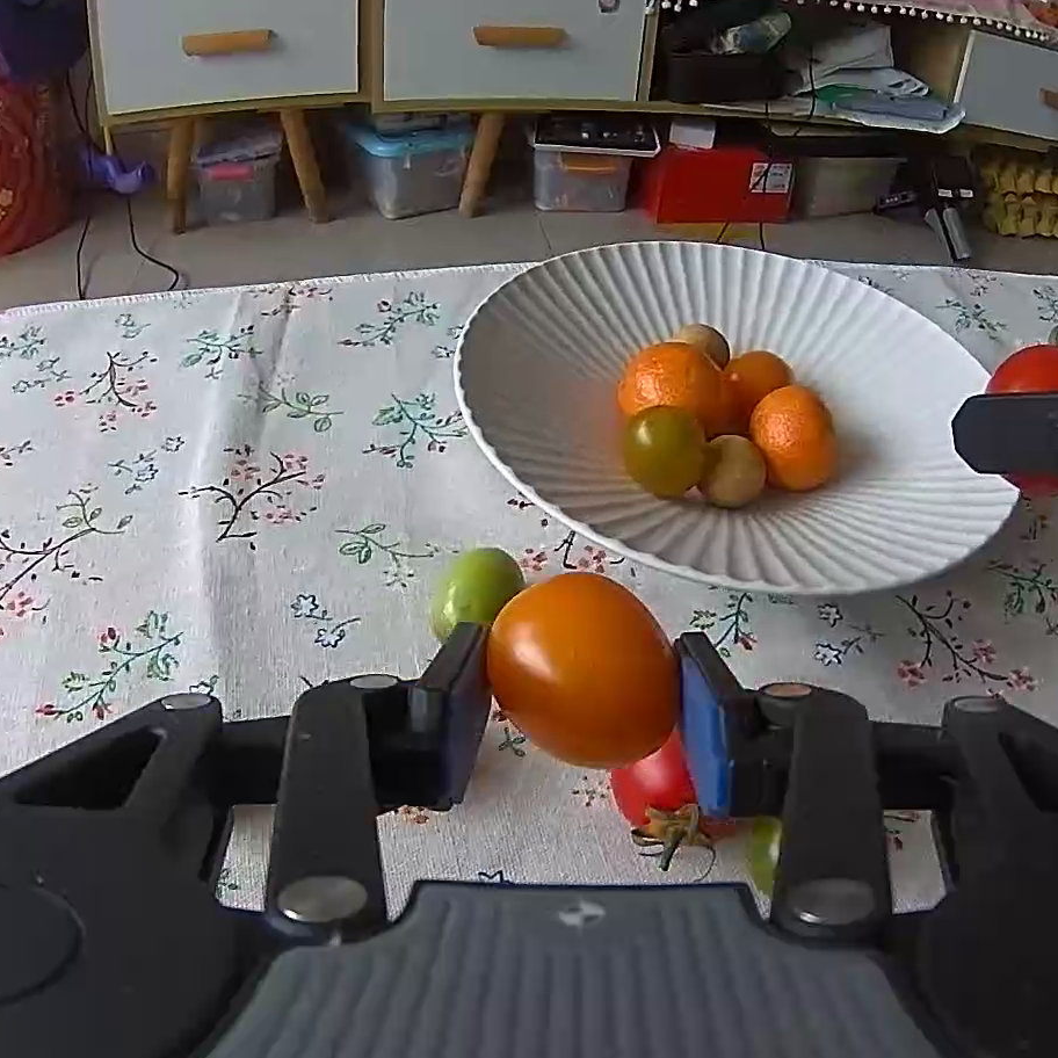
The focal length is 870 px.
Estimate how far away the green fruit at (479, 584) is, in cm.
25.3
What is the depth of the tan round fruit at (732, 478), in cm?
29.8
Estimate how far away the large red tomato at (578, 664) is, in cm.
14.6
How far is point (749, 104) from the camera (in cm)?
118.0
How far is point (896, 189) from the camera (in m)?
1.369
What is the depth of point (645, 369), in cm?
30.2
